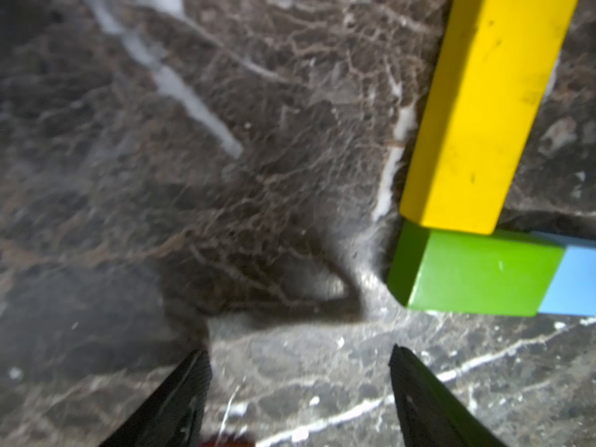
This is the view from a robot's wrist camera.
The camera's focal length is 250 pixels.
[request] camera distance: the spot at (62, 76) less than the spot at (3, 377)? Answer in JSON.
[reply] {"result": true}
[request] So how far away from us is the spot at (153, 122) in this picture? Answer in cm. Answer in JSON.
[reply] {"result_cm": 7.3}
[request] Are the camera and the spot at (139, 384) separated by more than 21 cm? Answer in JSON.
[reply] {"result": false}
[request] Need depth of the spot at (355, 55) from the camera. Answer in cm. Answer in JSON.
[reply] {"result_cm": 7.7}
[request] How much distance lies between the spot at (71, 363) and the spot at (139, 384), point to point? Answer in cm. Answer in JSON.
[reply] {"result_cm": 2.4}
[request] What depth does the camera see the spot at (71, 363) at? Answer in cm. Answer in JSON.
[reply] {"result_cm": 9.1}
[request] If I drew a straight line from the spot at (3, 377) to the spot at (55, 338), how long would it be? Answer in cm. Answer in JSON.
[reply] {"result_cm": 2.4}
